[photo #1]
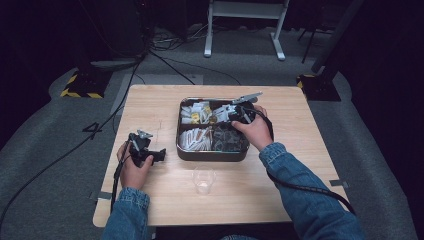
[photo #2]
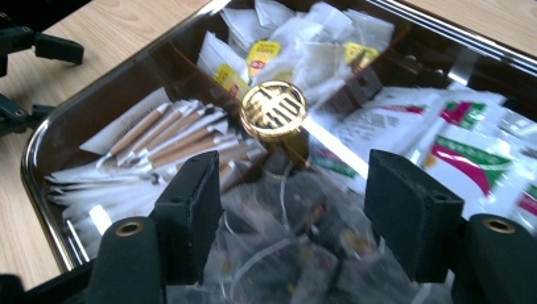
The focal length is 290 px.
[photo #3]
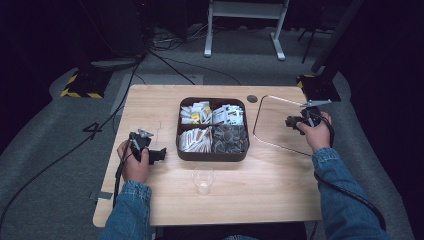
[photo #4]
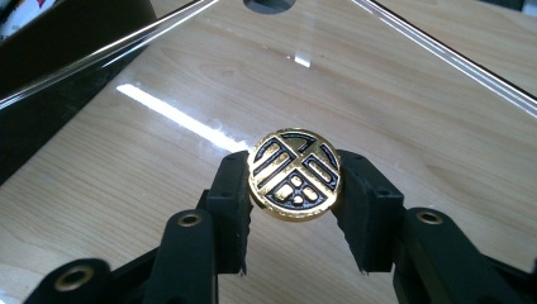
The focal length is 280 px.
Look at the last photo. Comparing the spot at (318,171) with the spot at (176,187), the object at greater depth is the spot at (176,187).
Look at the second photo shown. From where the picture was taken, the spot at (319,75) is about 19.1 centimeters away.
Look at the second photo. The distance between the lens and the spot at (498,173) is 13.9 centimeters.
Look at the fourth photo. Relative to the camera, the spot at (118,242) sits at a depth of 15.8 centimeters.
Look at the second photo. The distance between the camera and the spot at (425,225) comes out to 7.1 centimeters.
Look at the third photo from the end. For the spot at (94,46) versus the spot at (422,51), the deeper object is the spot at (94,46).
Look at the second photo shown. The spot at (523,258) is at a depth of 5.5 centimeters.
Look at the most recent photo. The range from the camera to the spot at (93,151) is 18.3 centimeters.
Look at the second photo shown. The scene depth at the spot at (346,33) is 20.8 centimeters.
